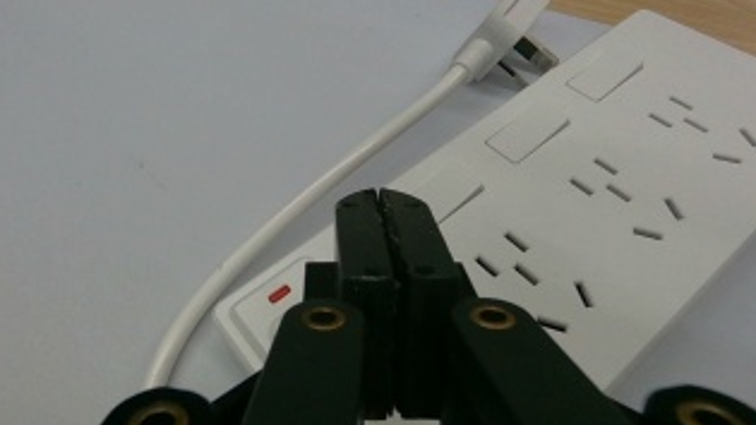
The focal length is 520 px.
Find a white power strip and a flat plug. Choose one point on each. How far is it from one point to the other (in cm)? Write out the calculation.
White power strip: pixel (618, 200), depth ≈ 16.1 cm
Flat plug: pixel (514, 20), depth ≈ 20.5 cm
Difference in the image plane ≈ 7.3 cm
Depth difference = 20.5 - 16.1 = 4.4 cm
Straight-line distance = √(difference in the image plane² + depth difference²) = √(7.3² + 4.4²) = 8.5 cm
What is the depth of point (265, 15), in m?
0.28
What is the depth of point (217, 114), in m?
0.23
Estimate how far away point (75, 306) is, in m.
0.18
